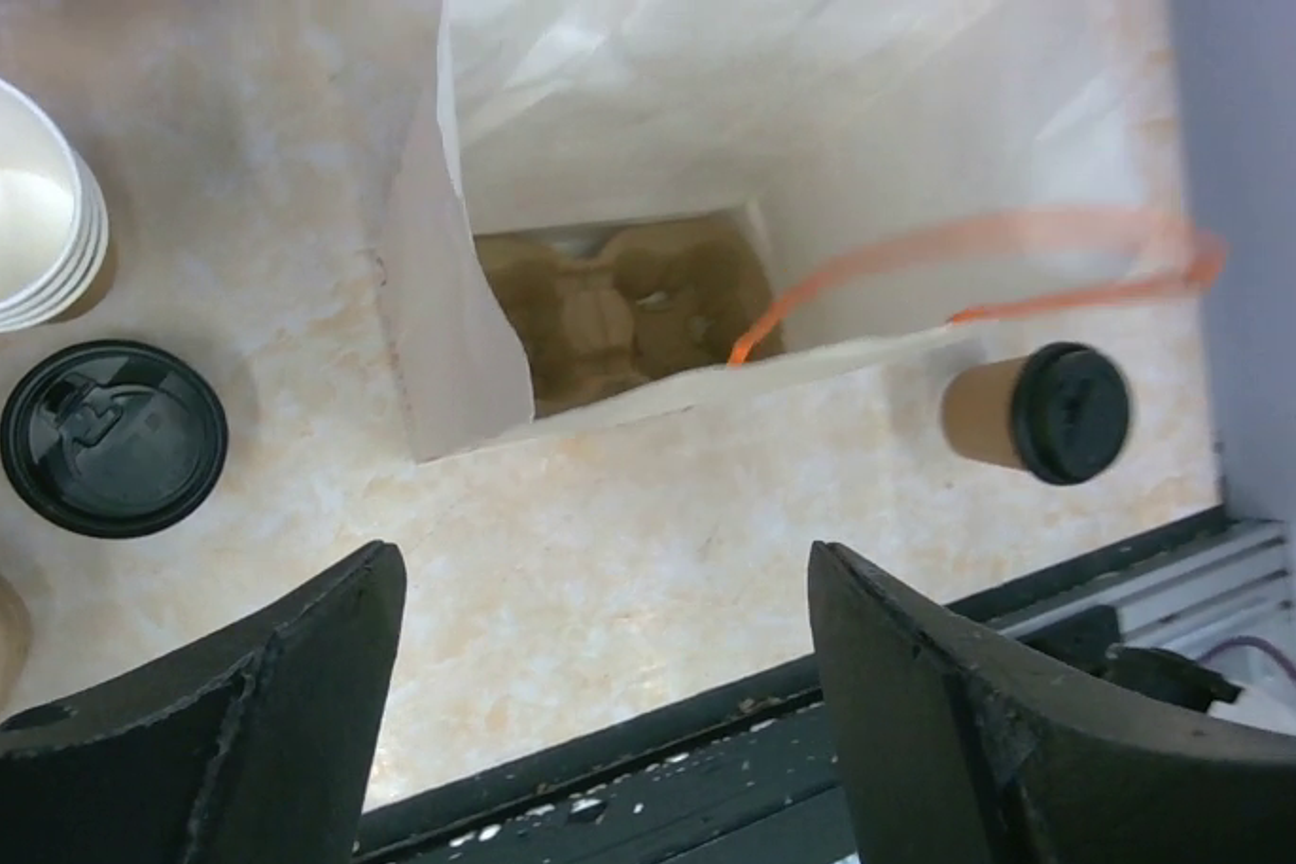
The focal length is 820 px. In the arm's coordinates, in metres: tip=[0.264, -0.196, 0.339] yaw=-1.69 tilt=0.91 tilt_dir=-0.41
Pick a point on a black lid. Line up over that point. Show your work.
Black lid: at (114, 424)
Spot straight below the gripper: (401, 482)
Gap right in the picture ≈ -0.137 m
Gap up in the picture ≈ 0.031 m
Picture right, in the arm's axes = (cos(yaw), sin(yaw)) = (cos(-1.69), sin(-1.69)) = (-0.119, -0.993)
Picture up, in the arm's axes = (-sin(yaw), cos(yaw)) = (0.993, -0.119)
Move = gap right × picture right + gap up × picture up = -0.137 × (-0.119, -0.993) + 0.031 × (0.993, -0.119) = (0.047, 0.132) m
New position = tip + move = (0.264, -0.196) + (0.047, 0.132) = (0.311, -0.064) m
Length of the move = √(0.047² + 0.132²) = 0.140 m
Lined up already (within 0.02 m)? 0.140 ≥ 0.02, so no
